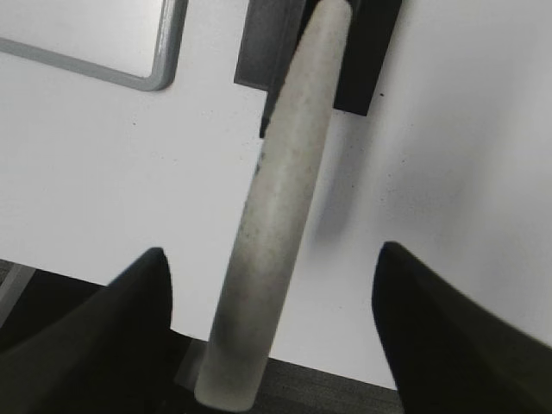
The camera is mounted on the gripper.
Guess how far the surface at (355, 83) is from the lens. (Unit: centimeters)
23.7 centimeters

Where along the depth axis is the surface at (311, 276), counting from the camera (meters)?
0.287 meters

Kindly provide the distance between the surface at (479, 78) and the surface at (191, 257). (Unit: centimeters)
20.9 centimeters

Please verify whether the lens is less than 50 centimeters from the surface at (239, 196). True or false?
true

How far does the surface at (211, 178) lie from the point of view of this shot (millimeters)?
269 millimeters

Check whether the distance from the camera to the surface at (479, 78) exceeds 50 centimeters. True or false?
false

